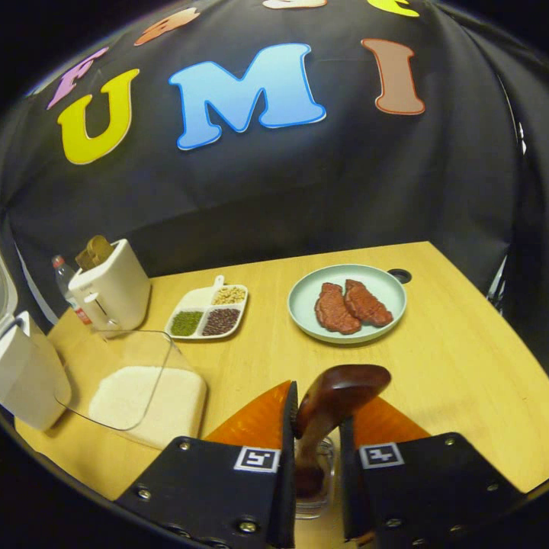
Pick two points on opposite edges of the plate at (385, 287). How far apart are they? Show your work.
Physical span ≈ 19.9 cm
Edge pixels: (288, 303), (406, 303)
Span in pixels = 406 - 288 = 118 px
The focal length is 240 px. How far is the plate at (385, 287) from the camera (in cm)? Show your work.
Depth = focal length * physical span / span in pixels = 240 * 19.9 / 118 = 40.5 cm
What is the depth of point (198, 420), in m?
0.237
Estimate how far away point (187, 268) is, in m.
0.602
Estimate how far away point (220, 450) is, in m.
0.063
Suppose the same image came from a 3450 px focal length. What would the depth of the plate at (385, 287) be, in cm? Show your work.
Depth = focal length * physical span / span in pixels = 3450 * 19.9 / 118 = 581.8 cm
